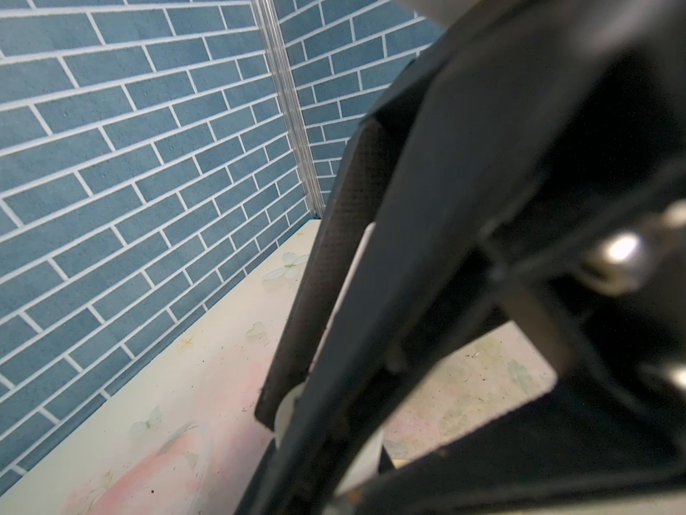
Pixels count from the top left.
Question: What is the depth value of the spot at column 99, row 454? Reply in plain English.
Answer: Estimated at 348 millimeters.

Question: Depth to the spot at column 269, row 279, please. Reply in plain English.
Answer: 609 millimeters or so.

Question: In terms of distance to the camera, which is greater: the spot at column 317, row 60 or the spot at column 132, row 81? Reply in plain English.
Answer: The spot at column 317, row 60 is farther.

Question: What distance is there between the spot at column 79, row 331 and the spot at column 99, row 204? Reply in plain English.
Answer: Straight line: 186 millimeters.

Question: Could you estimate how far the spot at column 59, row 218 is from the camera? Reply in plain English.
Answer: I'd say 387 millimeters.

